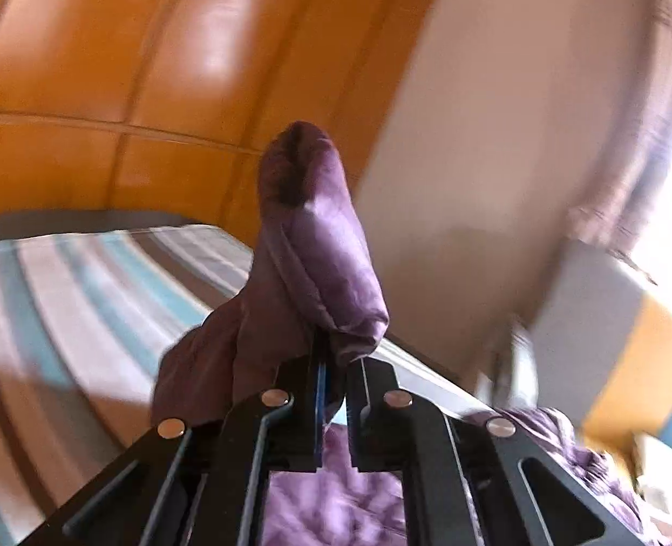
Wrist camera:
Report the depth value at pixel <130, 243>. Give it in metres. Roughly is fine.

Estimated at 0.46 metres.

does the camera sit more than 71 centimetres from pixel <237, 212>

Yes.

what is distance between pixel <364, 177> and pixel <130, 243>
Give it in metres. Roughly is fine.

approx 1.31 metres

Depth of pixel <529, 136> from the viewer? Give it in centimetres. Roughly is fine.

The depth is 113 centimetres.

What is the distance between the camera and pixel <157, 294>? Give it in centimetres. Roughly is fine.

It's 38 centimetres away.

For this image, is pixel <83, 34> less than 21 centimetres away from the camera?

No.

